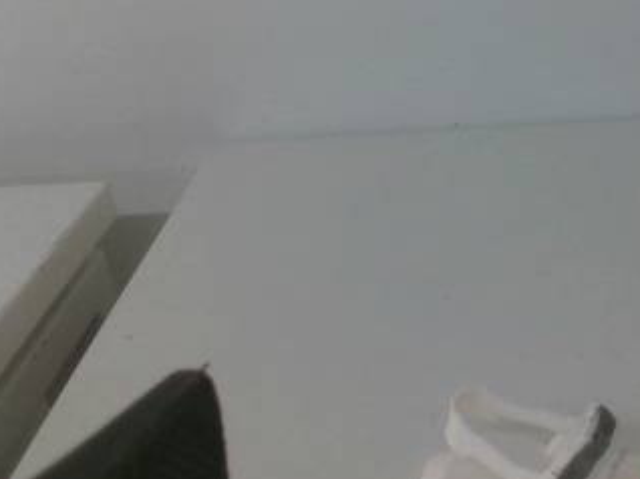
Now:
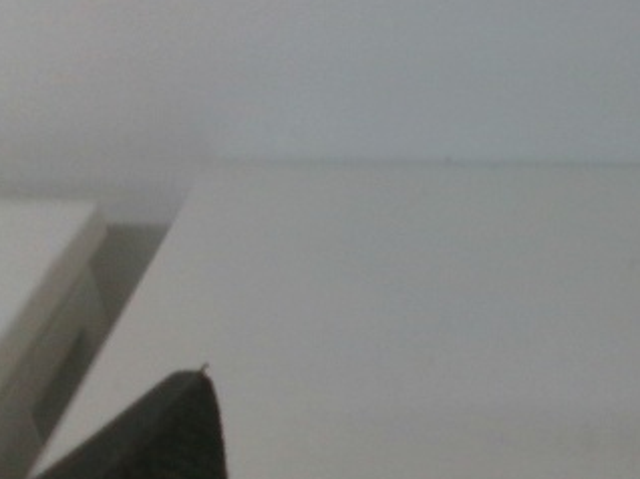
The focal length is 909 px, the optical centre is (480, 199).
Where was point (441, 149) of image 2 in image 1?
[445, 109]
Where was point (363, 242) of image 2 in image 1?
[370, 195]
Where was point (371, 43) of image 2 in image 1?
[365, 2]
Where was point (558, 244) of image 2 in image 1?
[568, 181]
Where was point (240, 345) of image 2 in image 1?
[249, 292]
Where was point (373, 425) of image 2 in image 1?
[386, 351]
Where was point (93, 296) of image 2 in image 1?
[104, 276]
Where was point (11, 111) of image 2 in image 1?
[14, 105]
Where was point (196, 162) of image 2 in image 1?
[200, 142]
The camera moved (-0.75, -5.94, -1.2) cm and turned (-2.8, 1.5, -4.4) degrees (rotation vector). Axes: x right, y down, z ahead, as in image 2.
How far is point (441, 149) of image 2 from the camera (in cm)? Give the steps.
Same point in image 1: (445, 109)
Lens distortion: small
Corrected for the turn = (445, 109) rotated by (2.8, -1.5, 4.4) degrees = (430, 60)
Shift in y = 60 - 149 = -89 px
Pixels from centre = 60 - 199 = -139 px
Depth = (focal length × move down - pixels from centre × move ahead) / shift = (909 × (-5.94) - (-139) × (-1.2)) / (-89) = (-5399.46 - 166.8) / (-89) = -5566.26 / (-89) = 62.5 cm
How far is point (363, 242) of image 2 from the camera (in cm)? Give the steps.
Same point in image 1: (370, 195)
Lens distortion: small
Corrected for the turn = (370, 195) rotated by (2.8, -1.5, 4.4) degrees = (348, 141)
Shift in y = 141 - 242 = -101 px
Pixels from centre = 141 - 199 = -58 px
Depth = (focal length × move down - pixels from centre × move ahead) / shift = (909 × (-5.94) - (-58) × (-1.2)) / (-101) = (-5399.46 - 69.6) / (-101) = -5469.06 / (-101) = 54.1 cm
